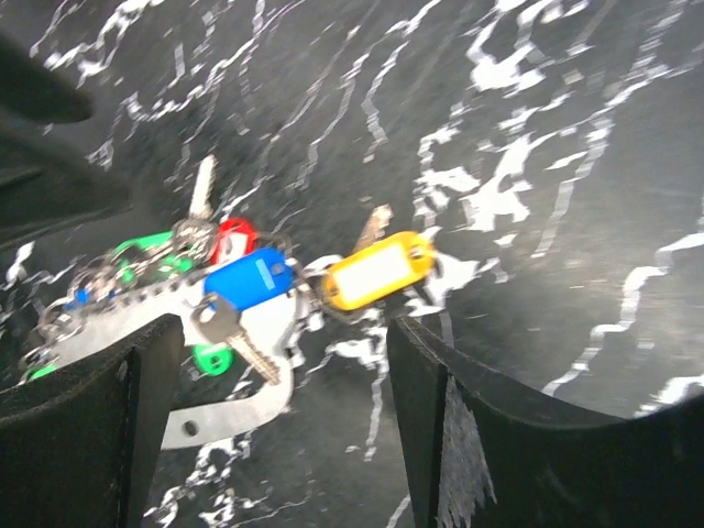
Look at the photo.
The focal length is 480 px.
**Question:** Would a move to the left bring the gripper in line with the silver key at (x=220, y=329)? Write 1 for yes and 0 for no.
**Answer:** 1

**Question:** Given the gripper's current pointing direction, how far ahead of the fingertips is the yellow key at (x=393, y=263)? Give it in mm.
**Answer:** 49 mm.

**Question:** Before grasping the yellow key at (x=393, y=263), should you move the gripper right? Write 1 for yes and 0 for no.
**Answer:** 1

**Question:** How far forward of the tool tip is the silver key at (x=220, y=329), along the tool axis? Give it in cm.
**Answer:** 4.1 cm.

